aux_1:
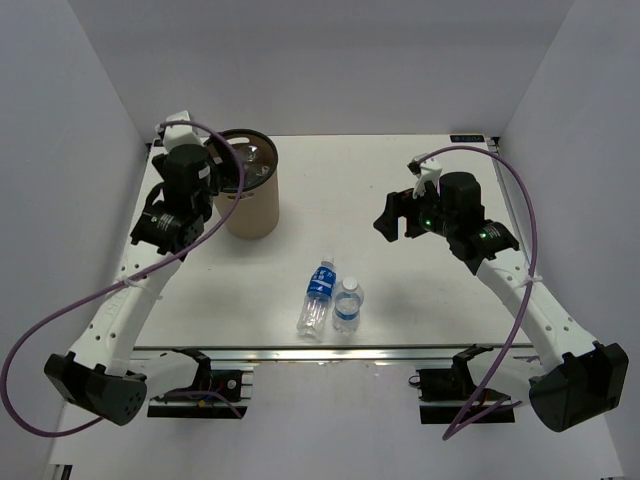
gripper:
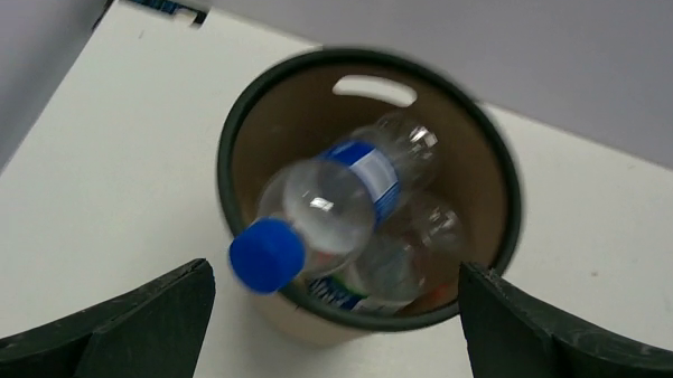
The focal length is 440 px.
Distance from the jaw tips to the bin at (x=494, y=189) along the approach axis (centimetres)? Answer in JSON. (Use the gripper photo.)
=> {"estimate_cm": 13}
